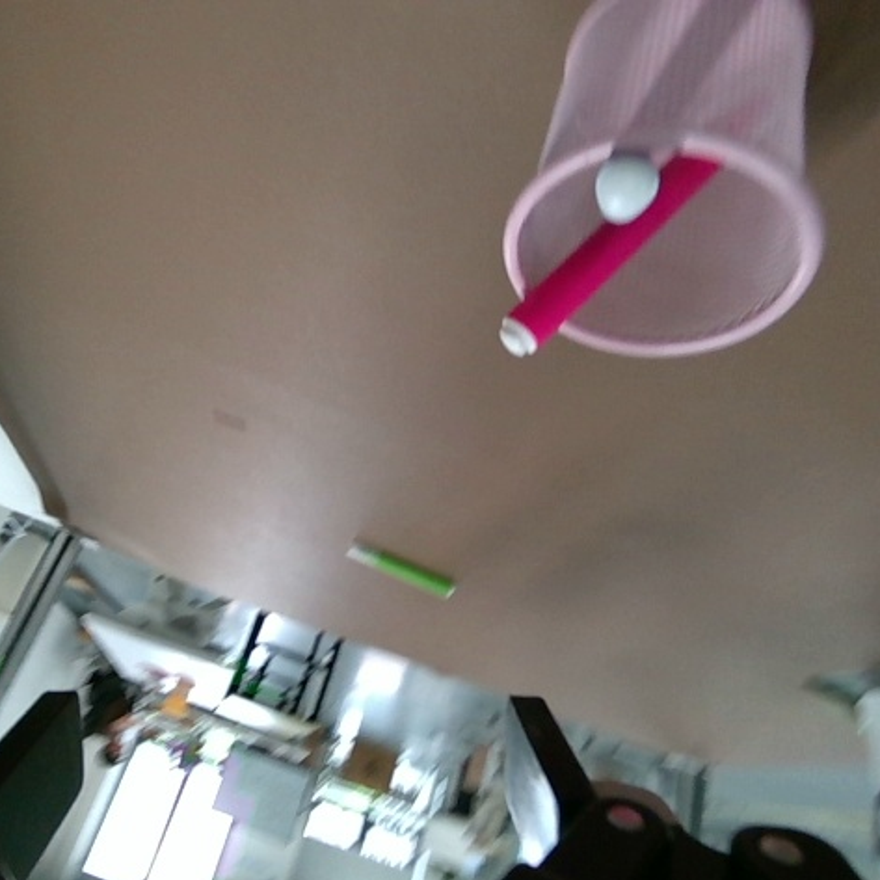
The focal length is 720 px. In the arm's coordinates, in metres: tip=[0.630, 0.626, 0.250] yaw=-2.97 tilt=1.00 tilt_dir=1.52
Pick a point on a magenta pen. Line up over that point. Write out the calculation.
Magenta pen: pixel (596, 270)
Spot straight below the gripper: (531, 55)
Error right in the image ~ 0.040 m
Error up in the image ~ 0.012 m, ignoring height (the point only appears below the landing spot because of the viewpoint)
Image right, in the arm's axes = (cos(yaw), sin(yaw)) = (cos(-2.97), sin(-2.97)) = (-0.985, -0.171)
Image up, in the arm's axes = (-sin(yaw), cos(yaw)) = (0.171, -0.985)
Move = error right * image right + error up * image up = 0.040 * (-0.985, -0.171) + 0.012 * (0.171, -0.985) = (-0.037, -0.019) m
Goal = tip + move = (0.630, 0.626) + (-0.037, -0.019) = (0.593, 0.607) m
Distance to move = sqrt((-0.037)**2 + (-0.019)**2) = 0.042 m
Lined up to begin with (within 0.02 m)? 0.042 >= 0.02, so no
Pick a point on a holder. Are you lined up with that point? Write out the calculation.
Holder: pixel (717, 112)
Spot straight below the gripper: (531, 55)
Error right in the image ~ 0.058 m
Error up in the image ~ 0.045 m, ignoring height (the point only appears below the landing spot because of the viewpoint)
Image right, in the arm's axes = (cos(yaw), sin(yaw)) = (cos(-2.97), sin(-2.97)) = (-0.985, -0.171)
Image up, in the arm's axes = (-sin(yaw), cos(yaw)) = (0.171, -0.985)
Move = error right * image right + error up * image up = 0.058 * (-0.985, -0.171) + 0.045 * (0.171, -0.985) = (-0.049, -0.054) m
Goal = tip + move = (0.630, 0.626) + (-0.049, -0.054) = (0.581, 0.572) m
Distance to move = sqrt((-0.049)**2 + (-0.054)**2) = 0.073 m
Lined up (within 0.02 m)? 0.073 >= 0.02, so no
